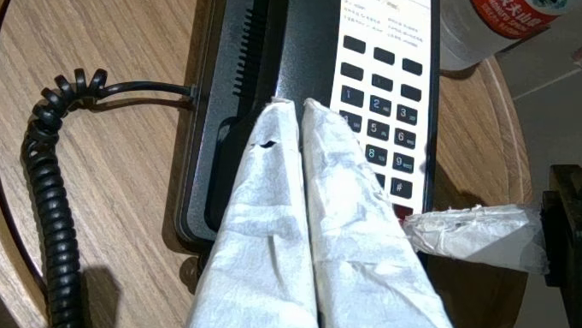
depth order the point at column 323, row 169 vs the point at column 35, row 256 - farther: The point at column 35, row 256.
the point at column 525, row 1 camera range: 36 cm.
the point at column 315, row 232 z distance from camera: 9 cm.
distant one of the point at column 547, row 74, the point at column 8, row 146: The point at column 547, row 74.
